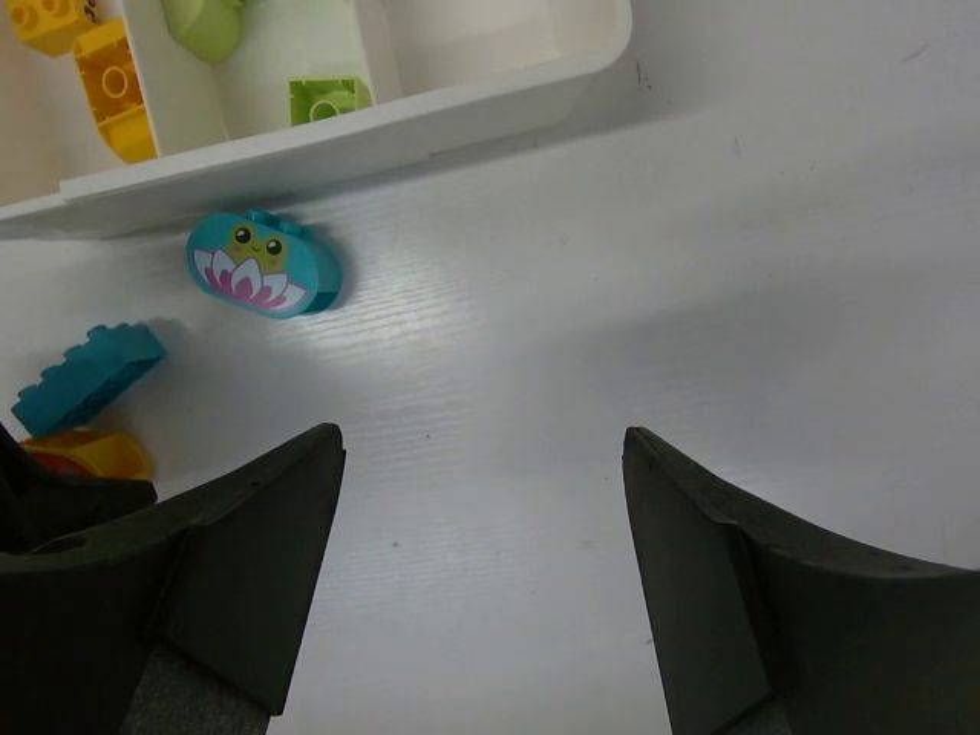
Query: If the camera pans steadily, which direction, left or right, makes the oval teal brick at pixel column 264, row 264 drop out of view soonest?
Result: right
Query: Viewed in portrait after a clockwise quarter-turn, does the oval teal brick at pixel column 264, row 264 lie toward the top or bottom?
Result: top
